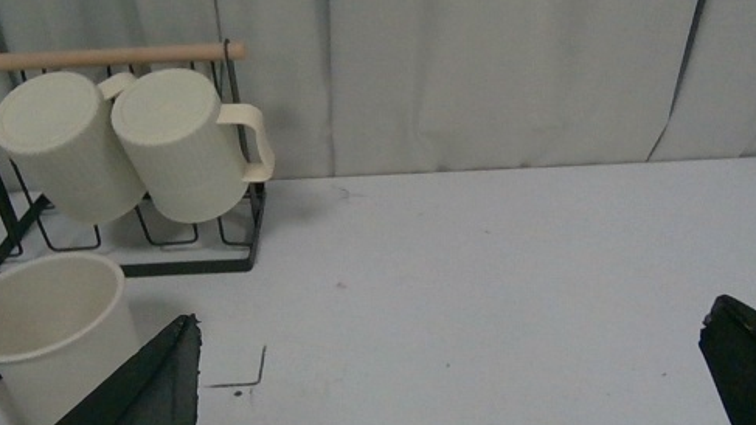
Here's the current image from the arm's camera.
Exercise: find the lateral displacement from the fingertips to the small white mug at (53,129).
left 8.9 in
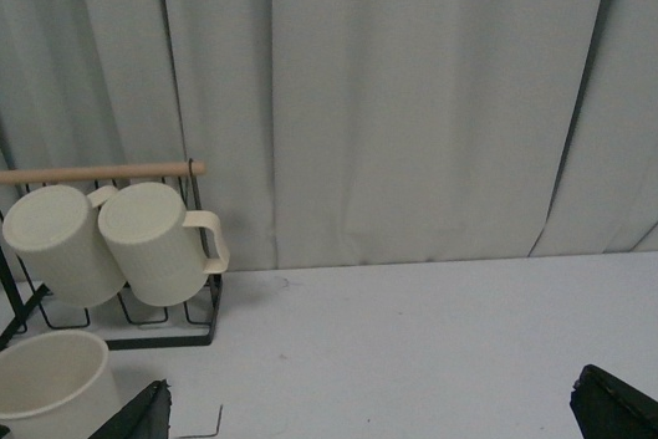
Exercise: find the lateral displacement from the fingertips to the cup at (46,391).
left 9.0 in
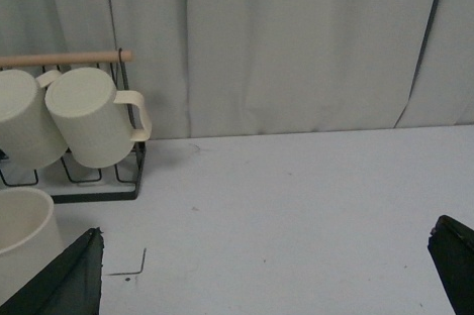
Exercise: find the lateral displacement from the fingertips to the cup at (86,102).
left 5.7 in
